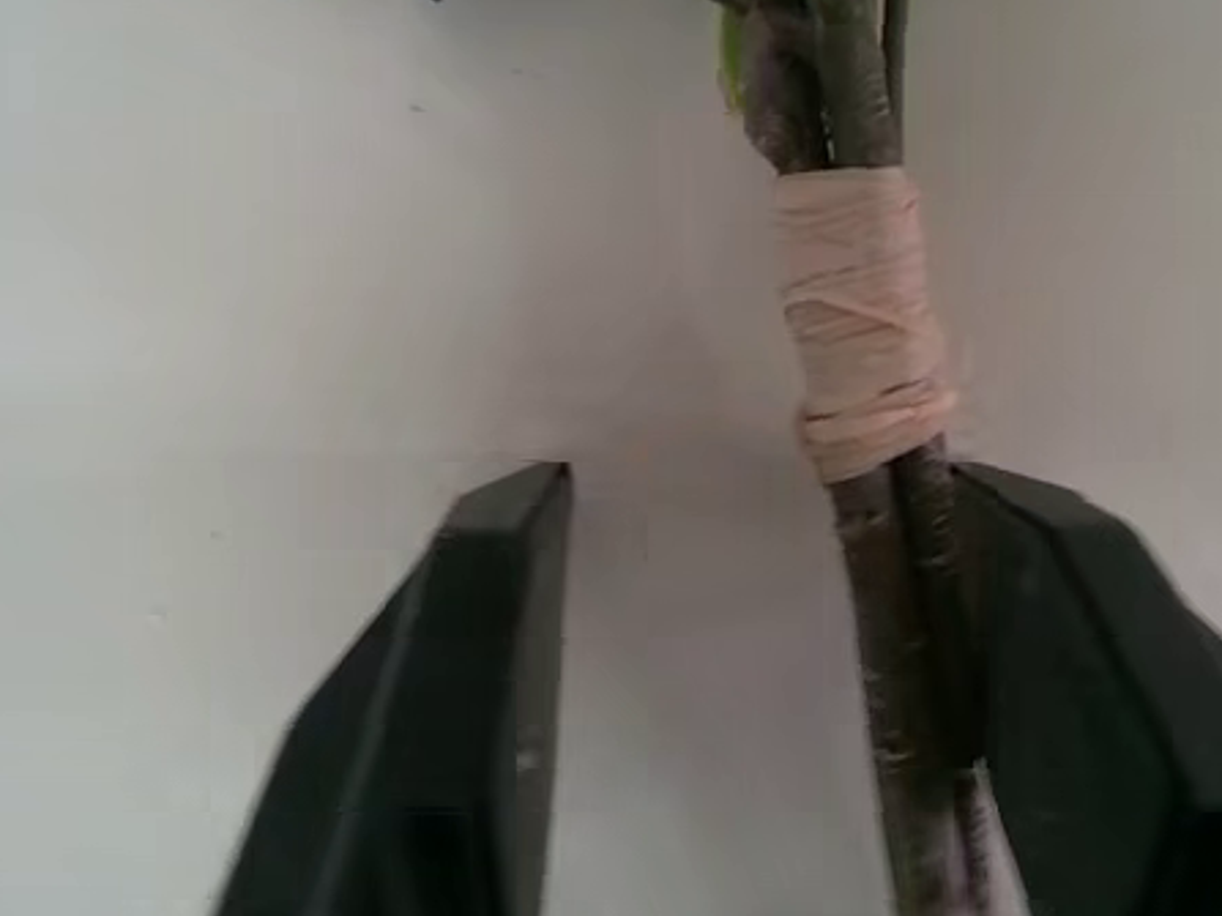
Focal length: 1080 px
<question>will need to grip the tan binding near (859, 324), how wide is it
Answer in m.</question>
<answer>0.012 m or so.</answer>
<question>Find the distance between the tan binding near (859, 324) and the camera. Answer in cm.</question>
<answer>About 8.8 cm from the camera.</answer>
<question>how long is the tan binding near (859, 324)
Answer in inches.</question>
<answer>It measures roughly 1.0 in.</answer>
